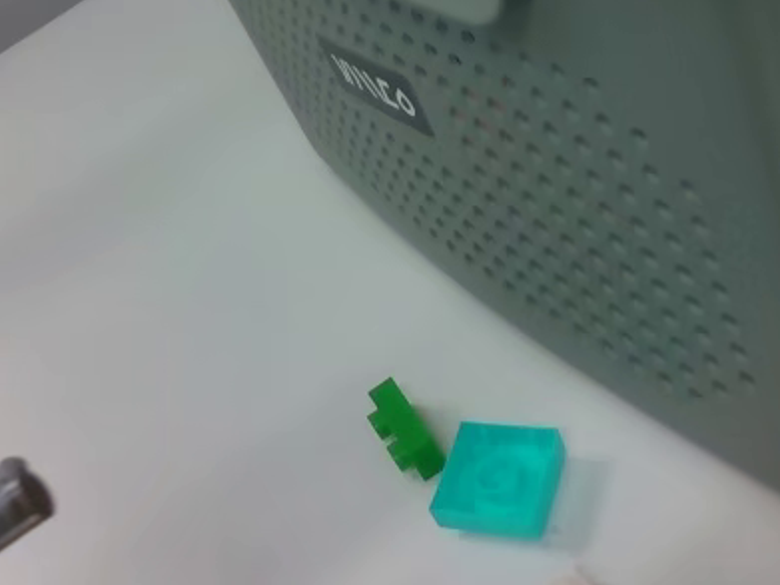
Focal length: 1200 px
Q: When the green block at <399, 424> is moved over to the storage bin at <709, 148>, does it end up farther from the camera or closer to it?
[1] closer [2] farther
A: 1
Q: To get to the teal block at <501, 478>, does the storage bin at <709, 148> need to travel up or down in the frame?
[1] down [2] up
A: 1
Q: hey, quick one: if someone slid the storage bin at <709, 148> over to the teal block at <501, 478>, would it be getting closer to the camera or farther from it?
[1] closer [2] farther
A: 2
